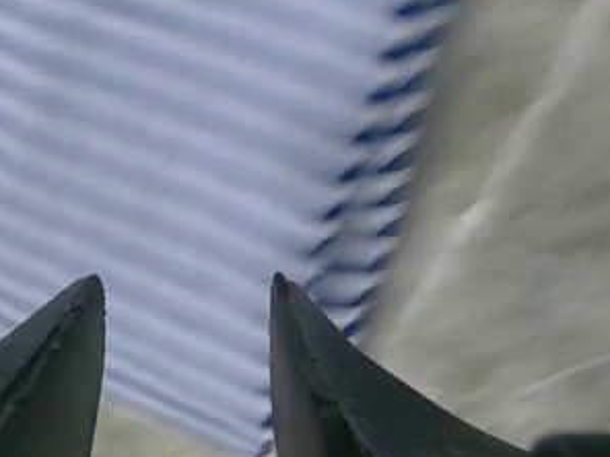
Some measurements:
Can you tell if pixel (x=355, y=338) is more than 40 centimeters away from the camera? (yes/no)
no
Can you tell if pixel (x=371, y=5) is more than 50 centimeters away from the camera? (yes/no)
no
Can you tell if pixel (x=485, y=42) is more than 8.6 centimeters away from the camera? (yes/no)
yes
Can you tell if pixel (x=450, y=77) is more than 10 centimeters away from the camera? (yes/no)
yes
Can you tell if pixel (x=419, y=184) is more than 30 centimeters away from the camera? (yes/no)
no
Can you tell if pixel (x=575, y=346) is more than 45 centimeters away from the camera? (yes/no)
no
